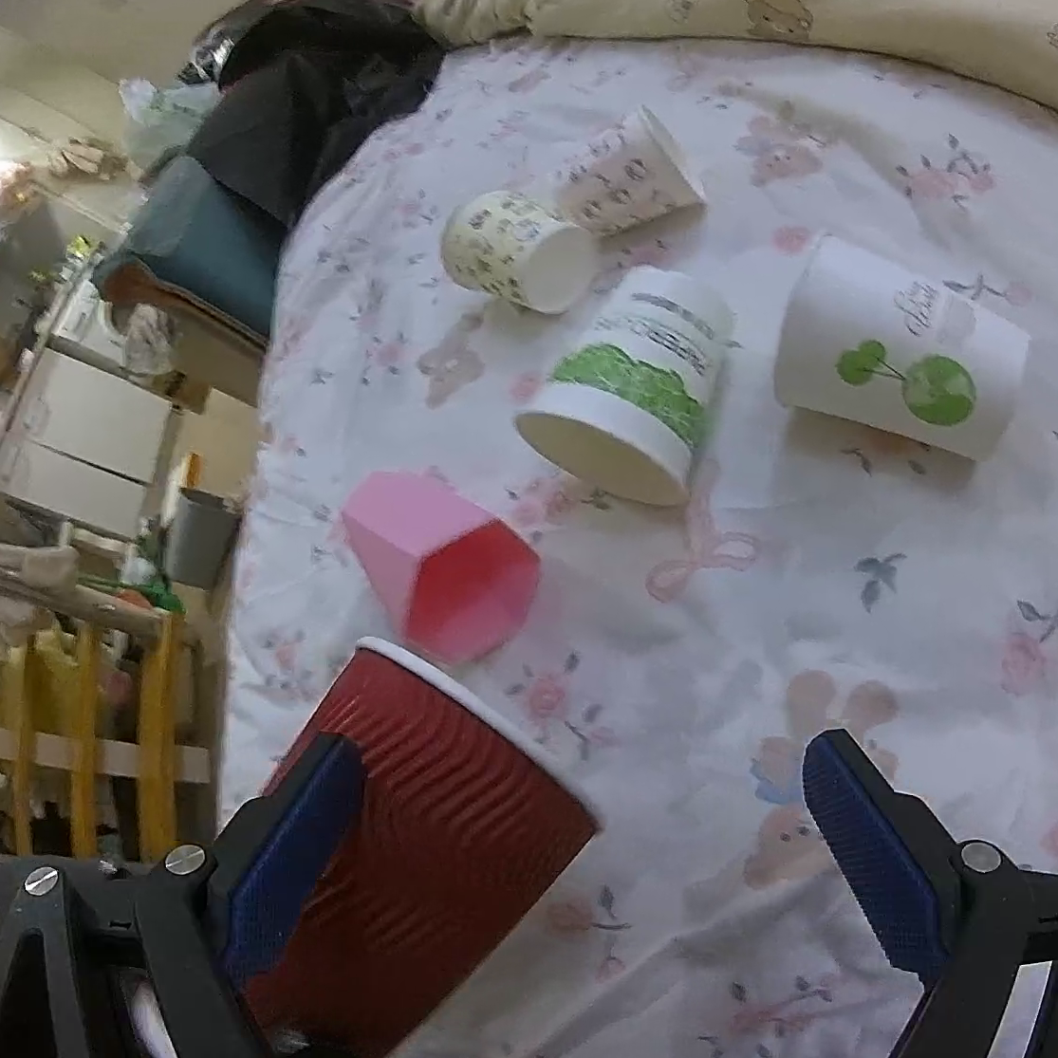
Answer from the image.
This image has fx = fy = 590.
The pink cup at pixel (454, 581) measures 5.8 cm across.
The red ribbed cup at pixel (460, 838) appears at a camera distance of 11.2 cm.
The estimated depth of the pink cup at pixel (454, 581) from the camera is 23.1 cm.
